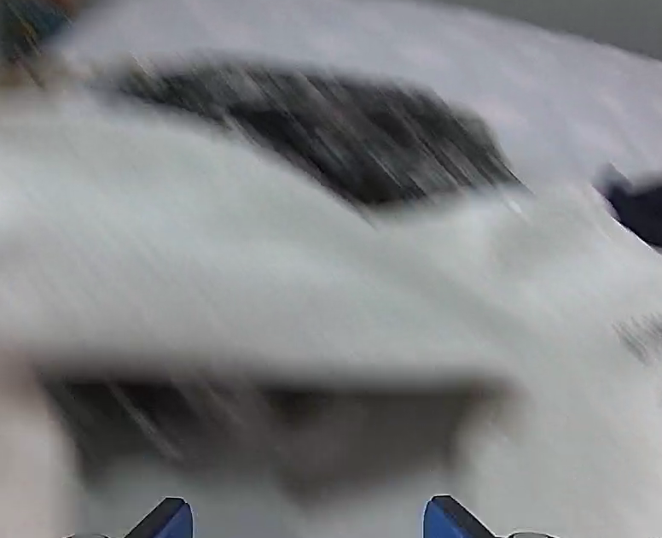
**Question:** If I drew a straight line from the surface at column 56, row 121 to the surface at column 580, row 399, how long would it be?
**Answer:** 38.8 cm

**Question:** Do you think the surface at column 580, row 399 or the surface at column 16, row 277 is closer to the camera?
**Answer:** The surface at column 16, row 277

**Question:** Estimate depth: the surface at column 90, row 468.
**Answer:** 26.4 cm

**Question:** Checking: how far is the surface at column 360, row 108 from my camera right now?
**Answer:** 57.4 cm

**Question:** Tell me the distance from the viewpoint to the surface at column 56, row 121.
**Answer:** 32.3 cm

